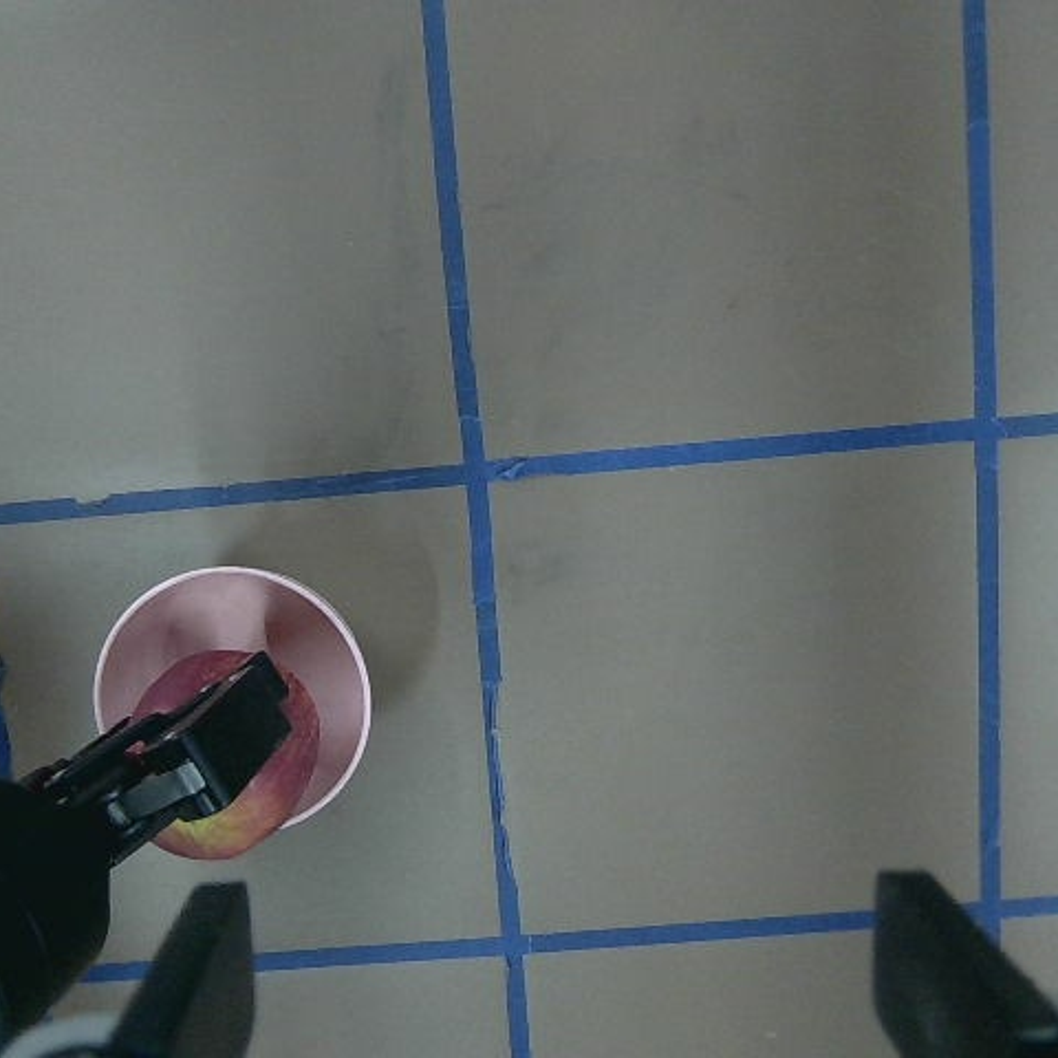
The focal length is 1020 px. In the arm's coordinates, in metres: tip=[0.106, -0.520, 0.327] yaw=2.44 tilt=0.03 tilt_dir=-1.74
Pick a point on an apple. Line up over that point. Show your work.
Apple: at (252, 816)
Going straight down, the gripper lands at: (523, 601)
Offset right in the image ≈ -0.110 m
Offset up in the image ≈ -0.072 m
Image right, in the arm's axes = (cos(yaw), sin(yaw)) = (cos(2.44), sin(2.44)) = (-0.764, 0.645)
Image up, in the arm's axes = (-sin(yaw), cos(yaw)) = (-0.645, -0.764)
Move = offset right · image right + offset up · image up = -0.110 · (-0.764, 0.645) + (-0.072) · (-0.645, -0.764) = (0.130, -0.016) m
Target = tip + move = (0.106, -0.520) + (0.130, -0.016) = (0.236, -0.536) m
Length of the move = √(0.130² + (-0.016)²) = 0.131 m
Lined up before the move (within 0.02 m)? 0.131 ≥ 0.02, so no
